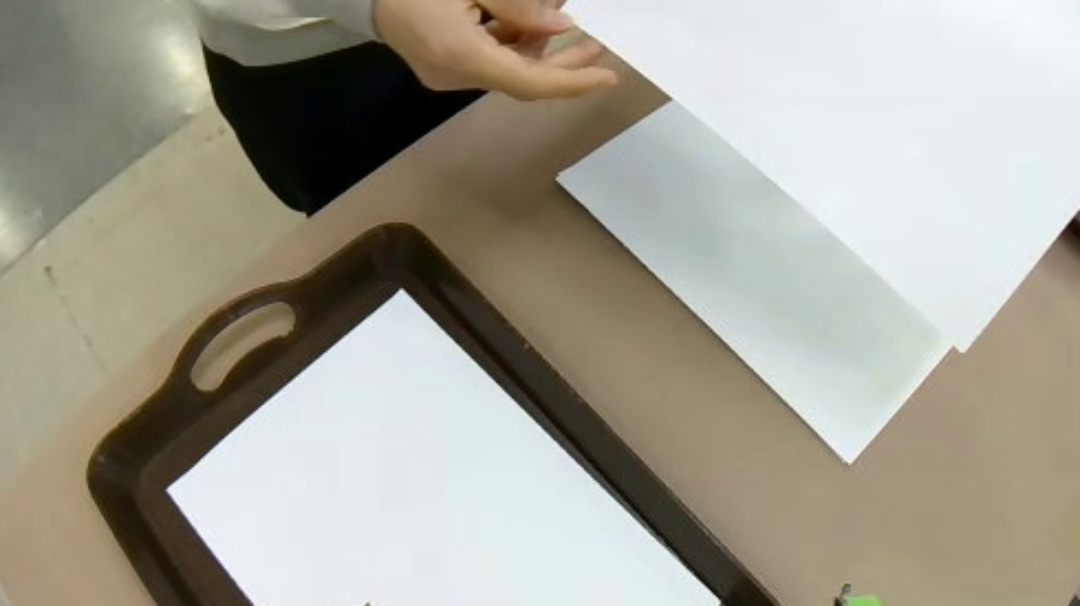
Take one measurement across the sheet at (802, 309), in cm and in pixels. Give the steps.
Real size ≈ 29.5 cm
Edges: (624, 134), (901, 406)
Size in pixels = √((901 − 624)² + (406 − 134)²) = 388 px
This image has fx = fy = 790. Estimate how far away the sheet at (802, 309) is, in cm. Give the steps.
Distance from the camera = focal length × real size / size in pixels = 790 × 29.5 / 388 = 60.1 cm
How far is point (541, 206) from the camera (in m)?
0.577
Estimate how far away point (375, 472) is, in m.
0.490
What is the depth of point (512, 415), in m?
0.510
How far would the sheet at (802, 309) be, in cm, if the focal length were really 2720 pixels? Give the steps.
Distance from the camera = focal length × real size / size in pixels = 2720 × 29.5 / 388 = 206.8 cm
